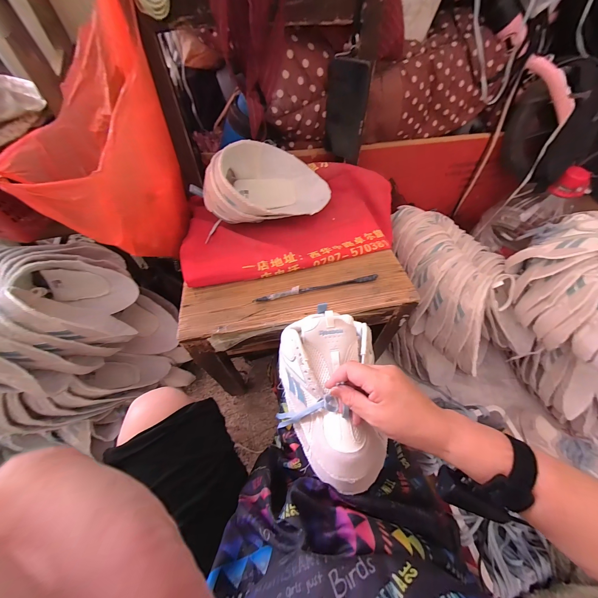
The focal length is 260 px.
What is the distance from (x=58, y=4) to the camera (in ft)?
2.03

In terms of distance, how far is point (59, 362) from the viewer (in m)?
0.50

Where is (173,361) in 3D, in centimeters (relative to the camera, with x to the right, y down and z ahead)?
(-36.6, 18.2, 75.4)

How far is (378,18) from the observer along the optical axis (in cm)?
41.1

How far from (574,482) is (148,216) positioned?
696 mm

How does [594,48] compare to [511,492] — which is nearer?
[511,492]

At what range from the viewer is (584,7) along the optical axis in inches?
23.64

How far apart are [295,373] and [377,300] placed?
0.667ft

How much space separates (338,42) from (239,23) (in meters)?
0.16

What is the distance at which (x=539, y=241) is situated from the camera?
25.79 inches

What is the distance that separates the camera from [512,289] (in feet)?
2.22

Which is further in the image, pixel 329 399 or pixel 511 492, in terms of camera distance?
pixel 329 399

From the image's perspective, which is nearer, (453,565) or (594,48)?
(453,565)

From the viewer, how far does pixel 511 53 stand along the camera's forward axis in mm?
574

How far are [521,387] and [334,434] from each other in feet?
2.72

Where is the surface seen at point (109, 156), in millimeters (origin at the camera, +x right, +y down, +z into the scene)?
(-310, -233, 425)

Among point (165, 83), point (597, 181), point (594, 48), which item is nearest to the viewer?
point (165, 83)

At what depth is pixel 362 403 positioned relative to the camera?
297 mm

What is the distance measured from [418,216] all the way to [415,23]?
0.39 metres

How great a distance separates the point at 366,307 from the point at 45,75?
2.459ft

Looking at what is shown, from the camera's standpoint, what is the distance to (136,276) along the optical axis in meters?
0.83

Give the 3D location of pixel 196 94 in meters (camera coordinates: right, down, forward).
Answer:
(-0.246, -0.492, 0.626)

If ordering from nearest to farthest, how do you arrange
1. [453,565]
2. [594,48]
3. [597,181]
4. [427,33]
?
[453,565] < [427,33] < [594,48] < [597,181]
